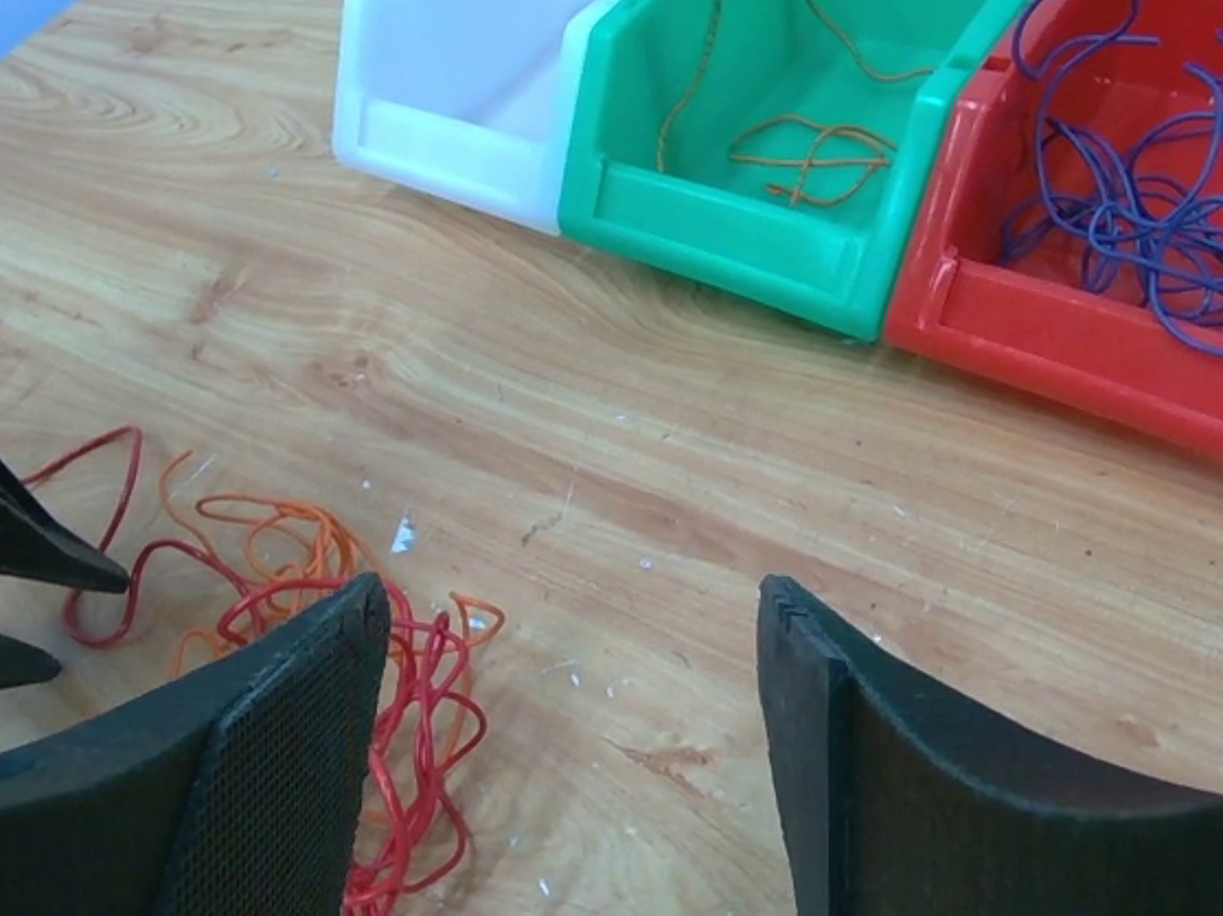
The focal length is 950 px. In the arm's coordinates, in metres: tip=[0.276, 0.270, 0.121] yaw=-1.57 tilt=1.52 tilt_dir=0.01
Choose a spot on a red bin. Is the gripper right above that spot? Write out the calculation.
Red bin: at (1116, 342)
Where the gripper would land: (681, 818)
Error right in the image ≈ 0.123 m
Error up in the image ≈ 0.099 m
Image right, in the arm's axes = (cos(yaw), sin(yaw)) = (cos(-1.57), sin(-1.57)) = (0.001, -1.000)
Image up, in the arm's axes = (-sin(yaw), cos(yaw)) = (1.000, 0.001)
Move = error right × image right + error up × image up = 0.123 × (0.001, -1.000) + 0.099 × (1.000, 0.001) = (0.099, -0.123) m
Goal = tip + move = (0.276, 0.270) + (0.099, -0.123) = (0.375, 0.147) m
Length of the move = √(0.099² + (-0.123)²) = 0.158 m
Lined up (within 0.02 m)? 0.158 ≥ 0.02, so no
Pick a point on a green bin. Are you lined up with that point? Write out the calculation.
Green bin: at (722, 233)
Where the gripper would land: (681, 818)
Error right in the image ≈ 0.026 m
Error up in the image ≈ 0.164 m
Image right, in the arm's axes = (cos(yaw), sin(yaw)) = (cos(-1.57), sin(-1.57)) = (0.001, -1.000)
Image up, in the arm's axes = (-sin(yaw), cos(yaw)) = (1.000, 0.001)
Move = error right × image right + error up × image up = 0.026 × (0.001, -1.000) + 0.164 × (1.000, 0.001) = (0.164, -0.026) m
Goal = tip + move = (0.276, 0.270) + (0.164, -0.026) = (0.440, 0.244) m
Length of the move = √(0.164² + (-0.026)²) = 0.166 m
Lined up (within 0.02 m)? 0.166 ≥ 0.02, so no
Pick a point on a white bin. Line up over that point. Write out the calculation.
White bin: at (459, 90)
Where the gripper would land: (681, 818)
Error right in the image ≈ -0.082 m
Error up in the image ≈ 0.309 m
Image right, in the arm's axes = (cos(yaw), sin(yaw)) = (cos(-1.57), sin(-1.57)) = (0.001, -1.000)
Image up, in the arm's axes = (-sin(yaw), cos(yaw)) = (1.000, 0.001)
Move = error right × image right + error up × image up = -0.082 × (0.001, -1.000) + 0.309 × (1.000, 0.001) = (0.309, 0.082) m
Goal = tip + move = (0.276, 0.270) + (0.309, 0.082) = (0.585, 0.352) m
Length of the move = √(0.309² + 0.082²) = 0.320 m
Lined up already (within 0.02 m)? 0.320 ≥ 0.02, so no
